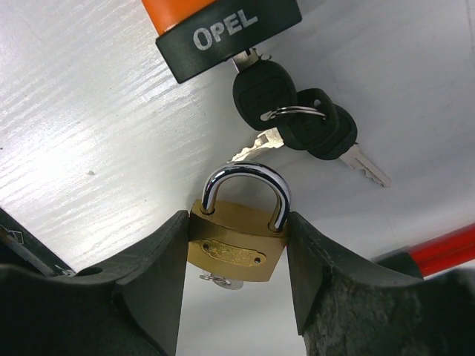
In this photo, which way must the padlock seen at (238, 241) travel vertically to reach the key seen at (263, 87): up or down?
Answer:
Up.
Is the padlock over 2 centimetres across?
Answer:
Yes.
